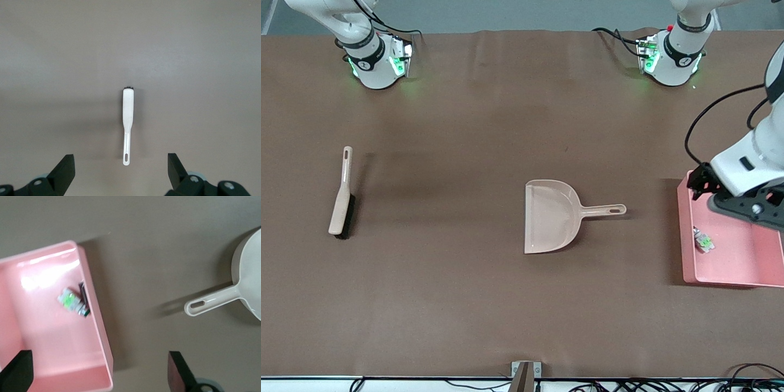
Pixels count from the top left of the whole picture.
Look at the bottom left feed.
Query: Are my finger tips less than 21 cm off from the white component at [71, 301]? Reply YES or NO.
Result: NO
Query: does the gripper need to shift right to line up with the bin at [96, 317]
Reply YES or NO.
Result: NO
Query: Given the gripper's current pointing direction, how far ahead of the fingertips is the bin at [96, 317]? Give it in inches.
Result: 13.2 in
